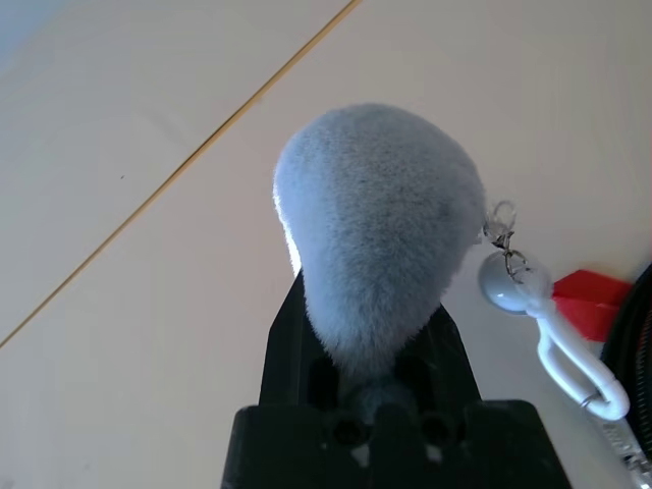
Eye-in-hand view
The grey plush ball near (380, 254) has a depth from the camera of 9 centimeters.
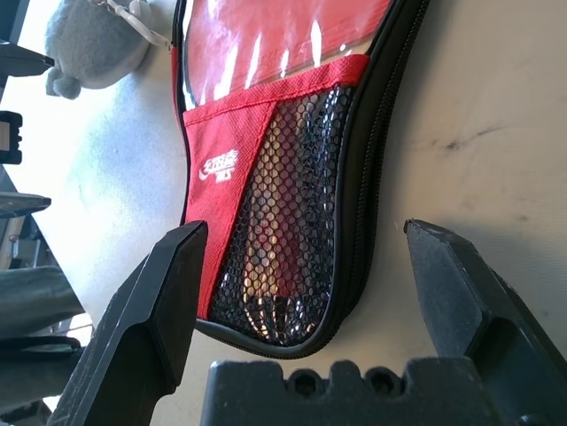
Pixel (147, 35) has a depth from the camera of 27 centimeters.
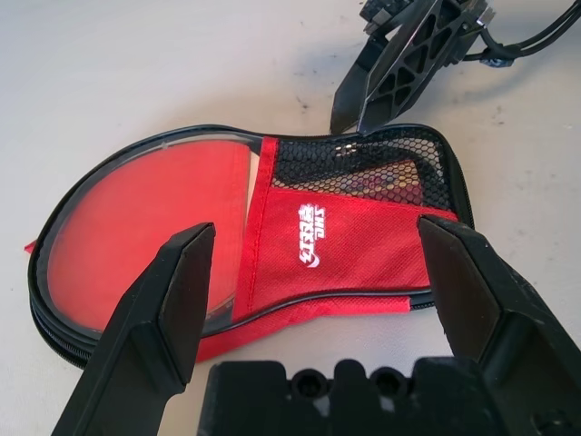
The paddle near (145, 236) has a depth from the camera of 24 centimeters.
